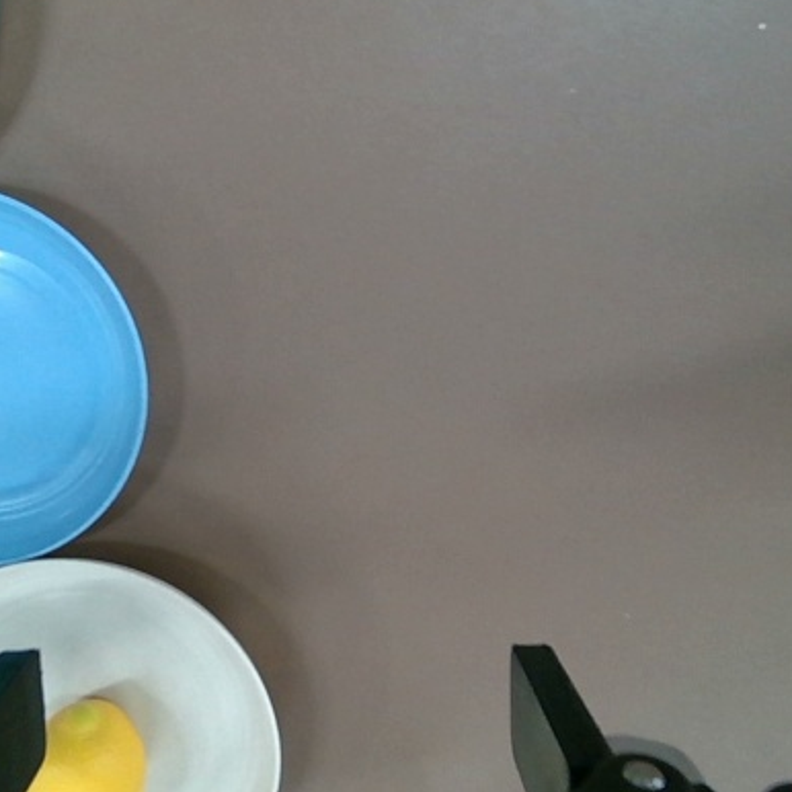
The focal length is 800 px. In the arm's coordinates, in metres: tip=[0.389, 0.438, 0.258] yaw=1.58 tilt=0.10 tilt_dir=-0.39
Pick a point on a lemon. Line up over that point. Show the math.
Lemon: pixel (85, 778)
Where the gripper would land: (323, 382)
Gap right in the picture ≈ -0.121 m
Gap up in the picture ≈ -0.188 m
Picture right, in the arm's axes = (cos(yaw), sin(yaw)) = (cos(1.58), sin(1.58)) = (-0.009, 1.000)
Picture up, in the arm's axes = (-sin(yaw), cos(yaw)) = (-1.000, -0.009)
Move = gap right · picture right + gap up · picture up = -0.121 · (-0.009, 1.000) + (-0.188) · (-1.000, -0.009) = (0.189, -0.119) m
Target = tip + move = (0.389, 0.438) + (0.189, -0.119) = (0.578, 0.319) m
Distance to move = √(0.189² + (-0.119)²) = 0.223 m
Lined up already (within 0.02 m)? 0.223 ≥ 0.02, so no
